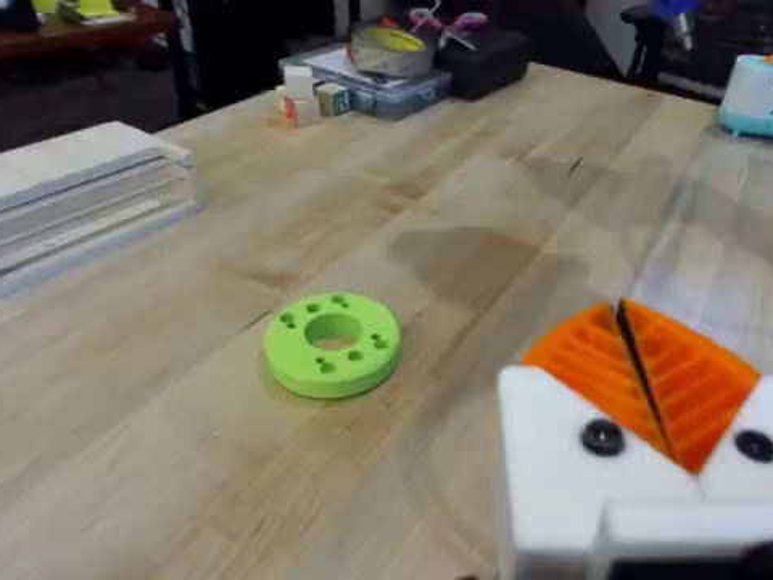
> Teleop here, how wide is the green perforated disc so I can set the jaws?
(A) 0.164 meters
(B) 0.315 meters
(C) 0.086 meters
(C)
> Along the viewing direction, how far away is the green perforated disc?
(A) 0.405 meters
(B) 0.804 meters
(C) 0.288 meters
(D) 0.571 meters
(A)
